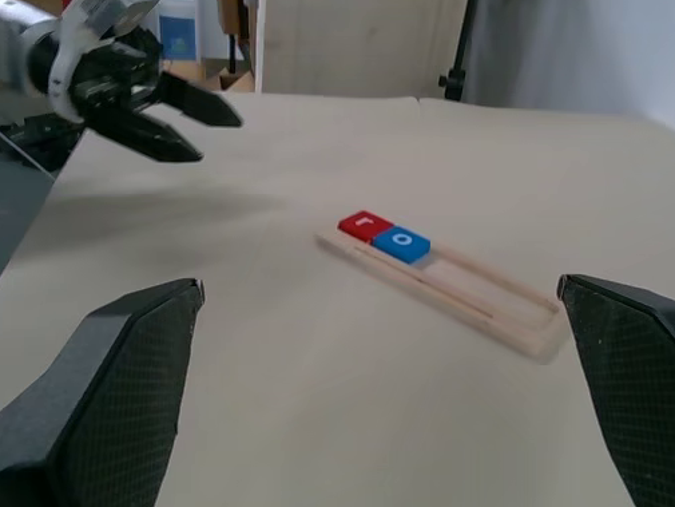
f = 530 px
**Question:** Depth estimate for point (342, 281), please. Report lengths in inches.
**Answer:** 13.1 in

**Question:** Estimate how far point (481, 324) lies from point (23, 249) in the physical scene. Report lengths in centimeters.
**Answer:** 29.2 cm

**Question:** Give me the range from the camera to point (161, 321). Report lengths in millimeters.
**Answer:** 84 mm

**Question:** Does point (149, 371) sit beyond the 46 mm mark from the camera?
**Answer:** Yes

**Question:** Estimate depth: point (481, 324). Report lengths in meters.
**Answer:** 0.300 m

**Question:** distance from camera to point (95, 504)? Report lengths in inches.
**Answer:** 2.5 in

